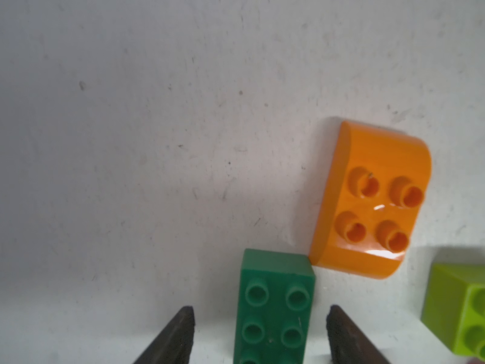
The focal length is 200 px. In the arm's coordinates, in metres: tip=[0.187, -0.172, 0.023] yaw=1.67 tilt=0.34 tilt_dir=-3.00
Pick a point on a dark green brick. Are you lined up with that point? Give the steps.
Dark green brick: pixel (278, 277)
Going straight down, the gripper lands at: (251, 311)
Gap right in the picture ≈ 0.011 m
Gap up in the picture ≈ 0.021 m
Picture right, in the arm's axes = (cos(yaw), sin(yaw)) = (cos(1.67), sin(1.67)) = (-0.099, 0.995)
Picture up, in the arm's axes = (-sin(yaw), cos(yaw)) = (-0.995, -0.099)
Move = gap right · picture right + gap up · picture up = 0.011 · (-0.099, 0.995) + 0.021 · (-0.995, -0.099) = (-0.022, 0.009) m
Target = tip + move = (0.187, -0.172) + (-0.022, 0.009) = (0.165, -0.163) m
Distance to move = √((-0.022)² + 0.009²) = 0.024 m
Lined up (within 0.02 m)? 0.024 ≥ 0.02, so no
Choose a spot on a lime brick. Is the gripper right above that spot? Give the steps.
Lime brick: pixel (473, 300)
Going straight down, the gripper lands at: (251, 311)
Gap right in the picture ≈ 0.094 m
Gap up in the picture ≈ 0.011 m
Picture right, in the arm's axes = (cos(yaw), sin(yaw)) = (cos(1.67), sin(1.67)) = (-0.099, 0.995)
Picture up, in the arm's axes = (-sin(yaw), cos(yaw)) = (-0.995, -0.099)
Move = gap right · picture right + gap up · picture up = 0.094 · (-0.099, 0.995) + 0.011 · (-0.995, -0.099) = (-0.020, 0.092) m
Target = tip + move = (0.187, -0.172) + (-0.020, 0.092) = (0.167, -0.080) m
Distance to move = √((-0.020)² + 0.092²) = 0.094 m
Lined up (within 0.02 m)? 0.094 ≥ 0.02, so no
